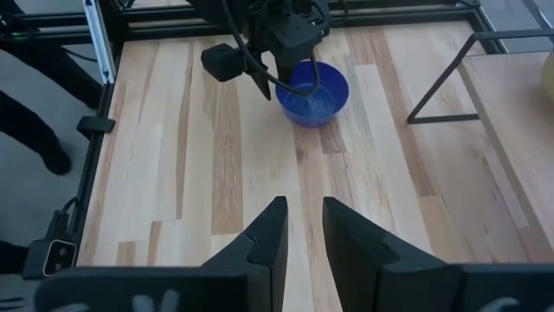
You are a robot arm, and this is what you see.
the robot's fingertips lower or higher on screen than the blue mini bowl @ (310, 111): Lower.
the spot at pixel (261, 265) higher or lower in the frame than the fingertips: Lower.
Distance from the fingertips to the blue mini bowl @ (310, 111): 394mm.
